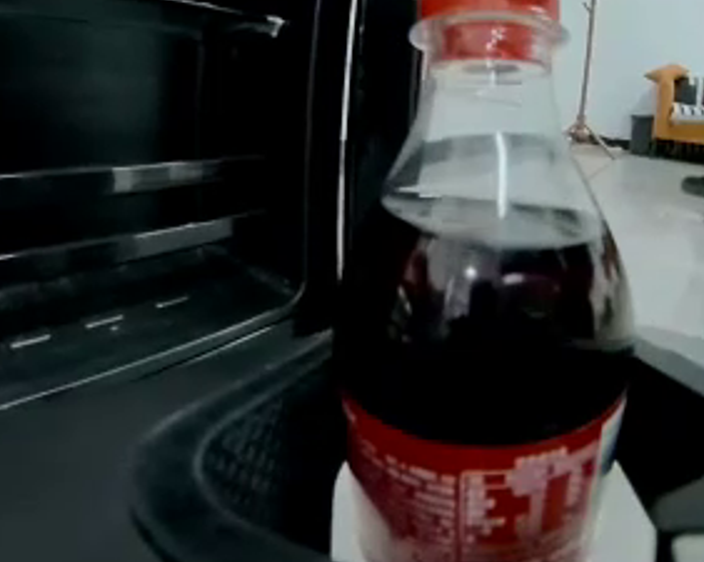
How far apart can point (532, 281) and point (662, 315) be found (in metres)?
0.400

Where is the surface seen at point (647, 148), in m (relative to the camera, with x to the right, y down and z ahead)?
(2.014, -0.813, 1.943)

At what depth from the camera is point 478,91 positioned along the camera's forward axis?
0.274 feet

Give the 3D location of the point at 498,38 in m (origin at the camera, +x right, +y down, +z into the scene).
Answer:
(0.035, -0.061, 0.077)

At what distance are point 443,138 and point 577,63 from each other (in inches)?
123.32

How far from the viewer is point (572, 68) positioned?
7.253 ft

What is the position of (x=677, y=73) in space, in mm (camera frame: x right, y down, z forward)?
(2208, -1323, 1655)

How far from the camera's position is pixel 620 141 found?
2304 mm

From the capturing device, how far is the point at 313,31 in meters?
0.227

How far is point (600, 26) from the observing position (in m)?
2.007

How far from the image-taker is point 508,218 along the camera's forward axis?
0.272 feet

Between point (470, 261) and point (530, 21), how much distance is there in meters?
0.066

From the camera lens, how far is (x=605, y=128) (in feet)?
7.672

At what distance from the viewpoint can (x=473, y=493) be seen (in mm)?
96

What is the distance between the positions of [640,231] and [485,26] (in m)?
0.728

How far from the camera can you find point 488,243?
0.270 ft

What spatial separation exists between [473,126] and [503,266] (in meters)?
0.036

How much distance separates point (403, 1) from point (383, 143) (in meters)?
0.102
